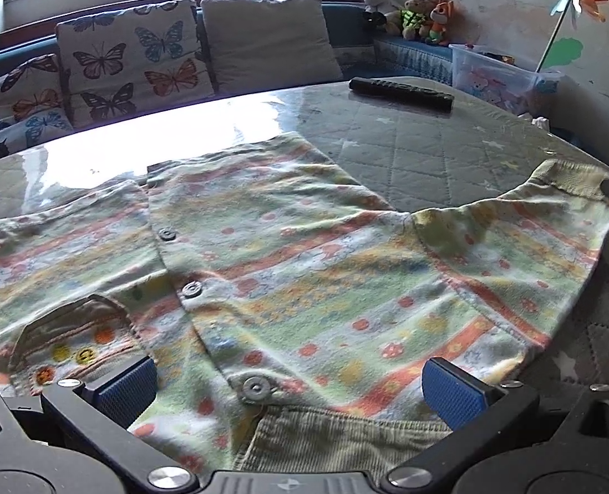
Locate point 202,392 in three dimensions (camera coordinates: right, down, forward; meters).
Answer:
(-0.048, 0.070, 0.184)

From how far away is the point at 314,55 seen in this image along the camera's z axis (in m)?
1.812

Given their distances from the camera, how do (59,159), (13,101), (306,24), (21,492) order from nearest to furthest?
(21,492), (59,159), (13,101), (306,24)

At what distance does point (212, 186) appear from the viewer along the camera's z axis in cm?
35.4

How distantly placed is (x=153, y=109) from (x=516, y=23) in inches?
64.12

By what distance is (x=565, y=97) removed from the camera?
138.9cm

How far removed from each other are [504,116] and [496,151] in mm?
179

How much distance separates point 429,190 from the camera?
0.365 metres

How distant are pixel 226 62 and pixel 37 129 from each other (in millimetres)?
859

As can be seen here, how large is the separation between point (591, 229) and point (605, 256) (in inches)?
1.19

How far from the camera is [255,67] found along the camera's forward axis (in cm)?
171.6

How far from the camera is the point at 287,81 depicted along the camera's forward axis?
1.766 meters

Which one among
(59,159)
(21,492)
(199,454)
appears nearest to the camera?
(21,492)

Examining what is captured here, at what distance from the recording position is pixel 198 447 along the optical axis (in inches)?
6.18

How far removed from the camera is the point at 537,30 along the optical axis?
4.569ft

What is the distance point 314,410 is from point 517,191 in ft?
0.956

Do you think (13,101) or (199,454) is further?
(13,101)

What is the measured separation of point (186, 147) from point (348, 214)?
0.216 meters

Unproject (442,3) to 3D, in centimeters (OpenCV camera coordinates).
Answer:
(69.9, -123.1, 172.4)

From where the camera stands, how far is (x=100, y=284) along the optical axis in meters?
0.243

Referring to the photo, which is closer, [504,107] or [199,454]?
[199,454]

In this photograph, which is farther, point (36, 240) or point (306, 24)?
point (306, 24)

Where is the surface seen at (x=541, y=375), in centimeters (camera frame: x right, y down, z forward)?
(13.7, 7.3, 20.0)
